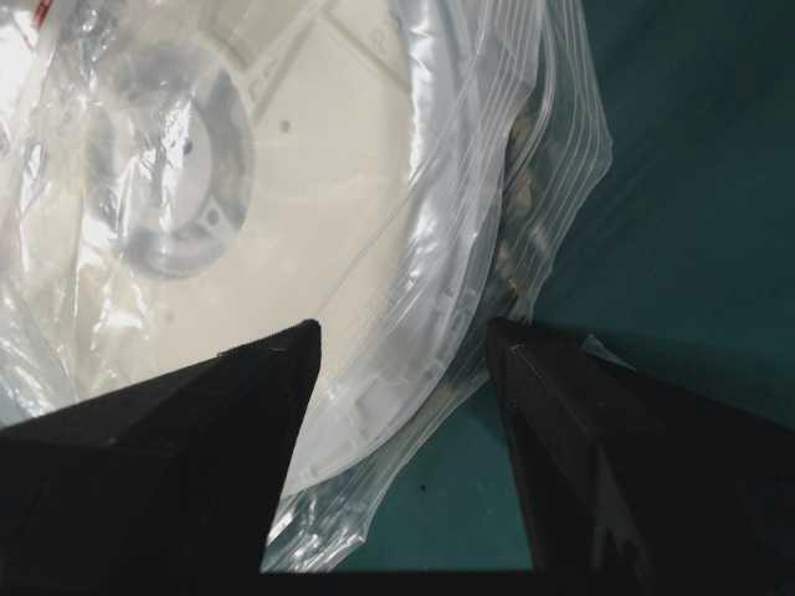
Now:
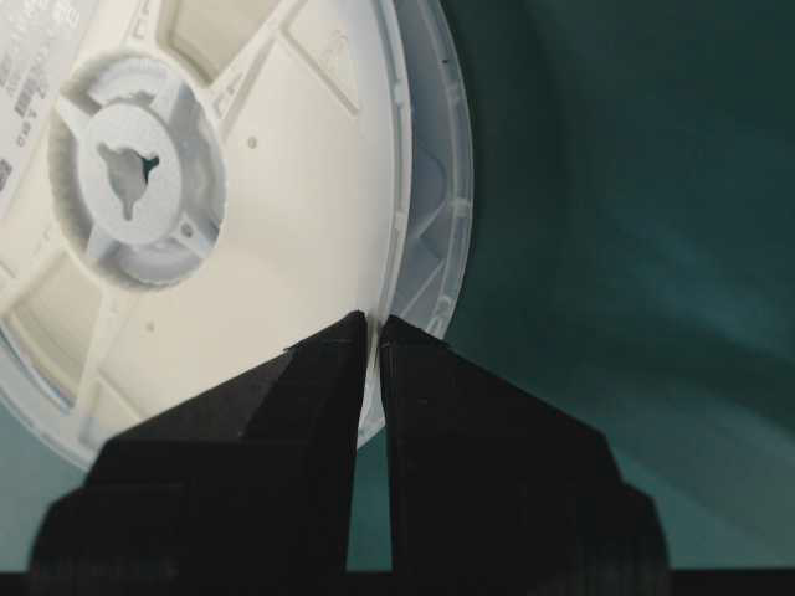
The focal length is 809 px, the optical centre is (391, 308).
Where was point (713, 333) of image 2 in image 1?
out of view
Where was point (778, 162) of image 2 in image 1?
out of view
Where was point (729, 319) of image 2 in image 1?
out of view
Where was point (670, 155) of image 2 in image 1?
out of view
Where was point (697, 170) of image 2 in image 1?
out of view
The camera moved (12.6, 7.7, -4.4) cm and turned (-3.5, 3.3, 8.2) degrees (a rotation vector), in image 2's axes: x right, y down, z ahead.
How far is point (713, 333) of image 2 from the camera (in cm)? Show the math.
Match in image 1: out of view, so can't triangulate
Estimated depth ~ 14.4 cm
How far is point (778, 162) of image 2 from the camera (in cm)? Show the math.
Match in image 1: out of view, so can't triangulate
Estimated depth ~ 13.1 cm
